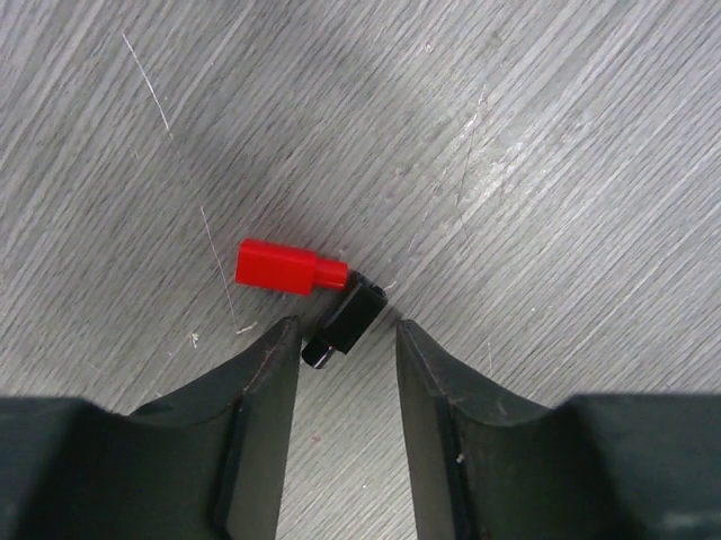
### How long would a straight line from point 487,81 to point 430,359 be, in cm? No need to be exact.
9 cm

### distance camera point 487,81
Measure in cm. No need to be exact.
13 cm

### In this image, is point 690,38 over 10 cm away from the camera?
yes

### Could you estimate how far point 522,344 is from the camera, in cm? No need to be exact.
16 cm

### Say how far point 522,344 is from point 210,521. Measure in cm. No need to be exact.
12 cm

### Can you see whether point 210,521 or point 368,520 is farther from the camera?
point 368,520

### What is the Euclidean distance between point 368,520 and point 524,288, in cm? No need to be exact.
11 cm

